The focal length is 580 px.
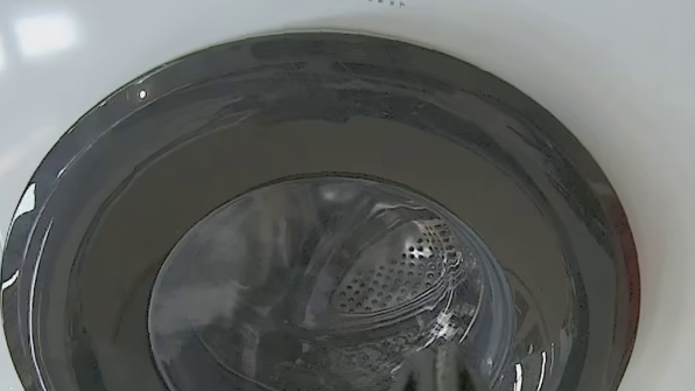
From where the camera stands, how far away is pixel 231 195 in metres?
0.44

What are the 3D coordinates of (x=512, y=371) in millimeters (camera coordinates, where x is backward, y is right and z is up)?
(-502, 152, -161)

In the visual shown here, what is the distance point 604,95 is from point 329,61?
0.685 feet

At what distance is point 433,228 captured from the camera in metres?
0.50

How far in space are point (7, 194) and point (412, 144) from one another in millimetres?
314

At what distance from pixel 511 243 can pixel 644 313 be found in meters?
0.17

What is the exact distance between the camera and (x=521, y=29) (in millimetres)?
421

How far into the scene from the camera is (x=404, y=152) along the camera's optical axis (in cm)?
42.6

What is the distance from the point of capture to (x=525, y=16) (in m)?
0.42

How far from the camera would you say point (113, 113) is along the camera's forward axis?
42.6cm

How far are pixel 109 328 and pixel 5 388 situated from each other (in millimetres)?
167

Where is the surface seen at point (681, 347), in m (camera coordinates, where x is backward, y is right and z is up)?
(-0.517, 0.332, -0.146)

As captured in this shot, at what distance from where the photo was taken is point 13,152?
18.67 inches

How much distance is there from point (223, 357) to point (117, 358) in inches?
3.66

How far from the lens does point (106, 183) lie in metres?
0.44

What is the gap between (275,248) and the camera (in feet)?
1.71

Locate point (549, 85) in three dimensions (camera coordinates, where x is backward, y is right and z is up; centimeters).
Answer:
(-43.2, 15.0, 8.1)

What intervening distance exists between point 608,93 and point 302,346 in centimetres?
35.5
